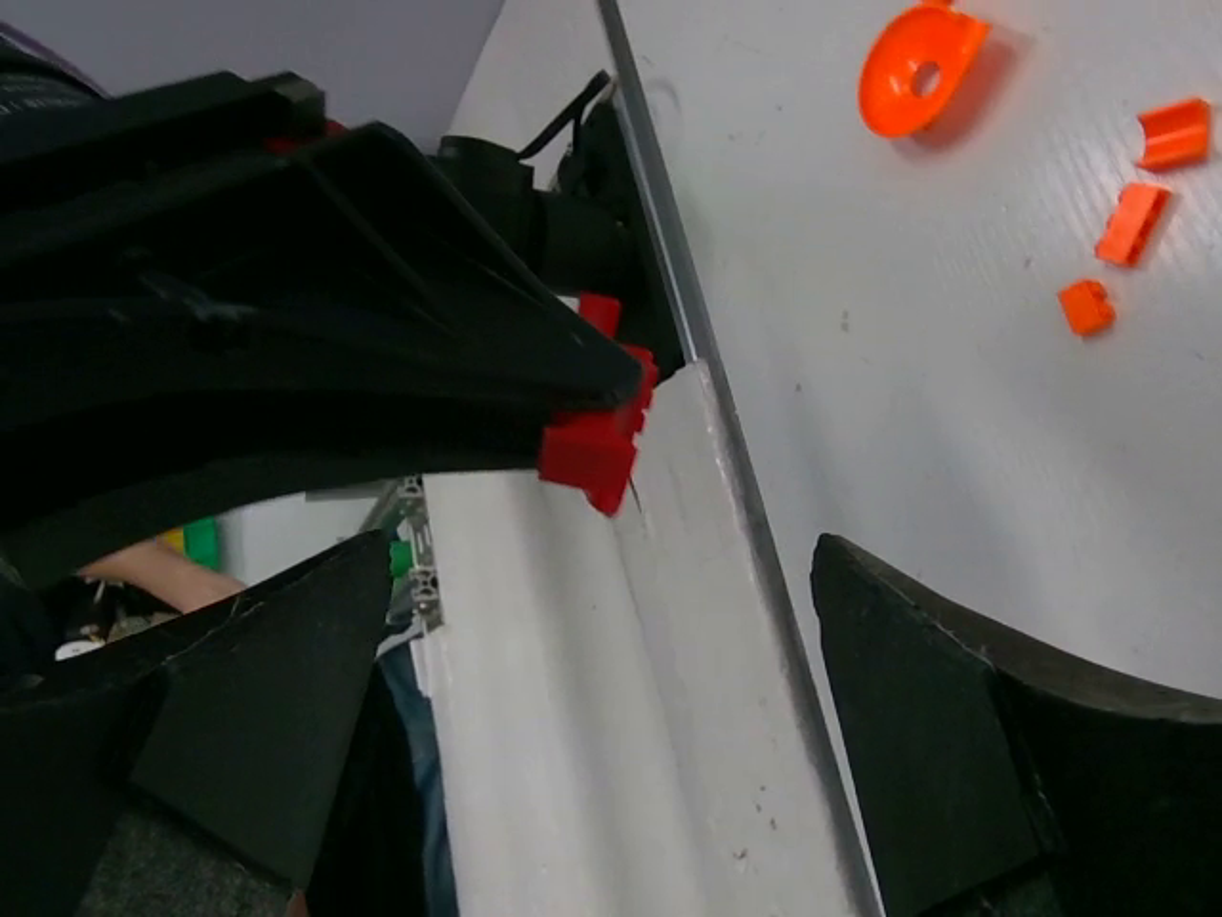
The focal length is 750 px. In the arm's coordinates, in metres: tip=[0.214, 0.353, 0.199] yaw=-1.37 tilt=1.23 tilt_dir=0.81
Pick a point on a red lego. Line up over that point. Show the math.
Red lego: at (596, 451)
Going straight down, the gripper lands at: (1092, 513)
Offset right in the image ≈ -0.006 m
Offset up in the image ≈ 0.019 m
Image right, in the arm's axes = (cos(yaw), sin(yaw)) = (cos(-1.37), sin(-1.37)) = (0.199, -0.980)
Image up, in the arm's axes = (-sin(yaw), cos(yaw)) = (0.980, 0.199)
Move = offset right * image right + offset up * image up = -0.006 * (0.199, -0.980) + 0.019 * (0.980, 0.199) = (0.017, 0.010) m
Goal = tip + move = (0.214, 0.353) + (0.017, 0.010) = (0.231, 0.363) m
Length of the move = sqrt(0.017^2 + 0.010^2) = 0.01972 m
Lined up already (within 0.02 m)? 0.01972 < 0.02, so yes
